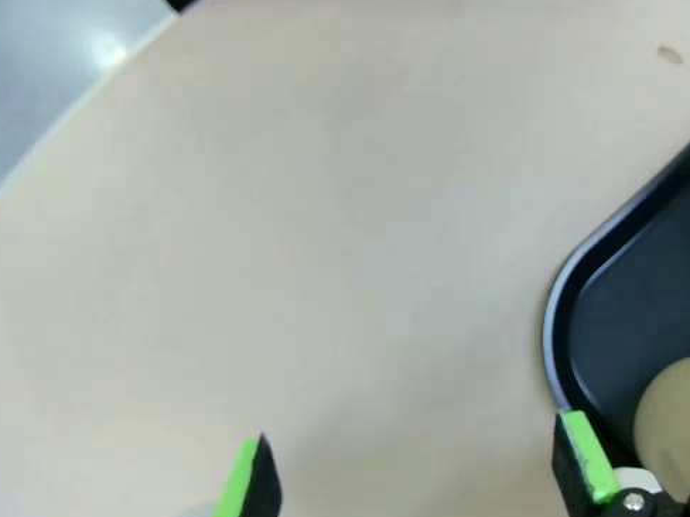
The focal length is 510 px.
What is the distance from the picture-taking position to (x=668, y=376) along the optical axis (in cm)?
18.9

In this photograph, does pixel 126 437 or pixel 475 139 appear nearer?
pixel 475 139

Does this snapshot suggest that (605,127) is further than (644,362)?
Yes

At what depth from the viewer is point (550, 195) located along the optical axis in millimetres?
237

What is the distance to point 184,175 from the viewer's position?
294mm

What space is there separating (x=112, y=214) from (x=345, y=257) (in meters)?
0.157

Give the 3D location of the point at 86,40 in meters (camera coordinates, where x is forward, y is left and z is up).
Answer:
(1.428, 0.852, 0.700)

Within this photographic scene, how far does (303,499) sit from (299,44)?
0.255m

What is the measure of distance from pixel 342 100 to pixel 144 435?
221mm

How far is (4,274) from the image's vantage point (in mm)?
325

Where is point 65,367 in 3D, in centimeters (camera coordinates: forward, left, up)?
(29.5, 18.1, -7.0)

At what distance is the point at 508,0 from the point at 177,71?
21.2cm

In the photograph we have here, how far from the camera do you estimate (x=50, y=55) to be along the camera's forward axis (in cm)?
144.8

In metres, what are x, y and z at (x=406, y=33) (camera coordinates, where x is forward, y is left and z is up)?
(0.274, -0.034, 0.129)

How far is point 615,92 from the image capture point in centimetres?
23.7

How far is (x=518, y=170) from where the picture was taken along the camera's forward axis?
0.800ft

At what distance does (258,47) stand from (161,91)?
2.79 inches

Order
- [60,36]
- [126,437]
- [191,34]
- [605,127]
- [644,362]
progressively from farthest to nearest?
1. [60,36]
2. [191,34]
3. [126,437]
4. [605,127]
5. [644,362]

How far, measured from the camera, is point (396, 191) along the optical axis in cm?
25.8

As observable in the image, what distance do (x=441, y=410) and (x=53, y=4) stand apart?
1936 mm

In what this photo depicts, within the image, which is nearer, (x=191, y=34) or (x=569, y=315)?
(x=569, y=315)

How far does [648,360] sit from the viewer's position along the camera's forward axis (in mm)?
210

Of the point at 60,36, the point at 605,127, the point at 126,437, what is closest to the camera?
the point at 605,127
